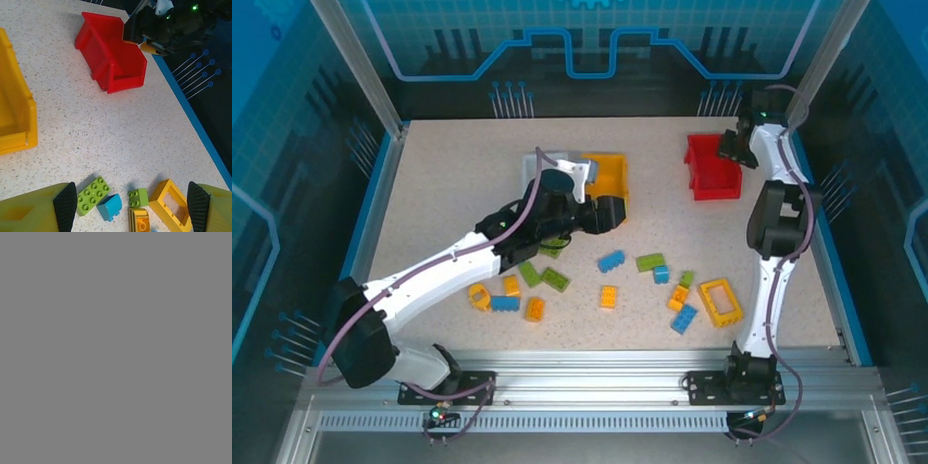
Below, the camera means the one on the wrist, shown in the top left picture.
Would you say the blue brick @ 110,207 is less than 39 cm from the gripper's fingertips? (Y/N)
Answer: Y
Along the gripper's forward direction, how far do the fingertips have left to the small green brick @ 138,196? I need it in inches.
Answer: 7.5 in
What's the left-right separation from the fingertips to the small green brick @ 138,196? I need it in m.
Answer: 0.011 m right
